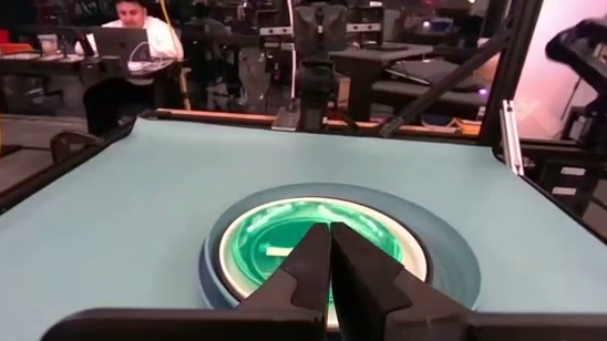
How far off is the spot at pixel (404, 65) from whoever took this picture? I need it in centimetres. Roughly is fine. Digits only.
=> 116
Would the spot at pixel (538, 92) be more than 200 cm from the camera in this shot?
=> Yes.
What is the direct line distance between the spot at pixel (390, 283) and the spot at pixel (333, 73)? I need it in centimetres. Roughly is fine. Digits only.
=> 64
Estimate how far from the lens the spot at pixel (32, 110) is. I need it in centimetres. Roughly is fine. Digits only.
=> 310
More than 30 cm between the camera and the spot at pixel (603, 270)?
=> Yes.
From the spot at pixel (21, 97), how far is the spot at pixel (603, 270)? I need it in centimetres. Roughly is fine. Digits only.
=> 393
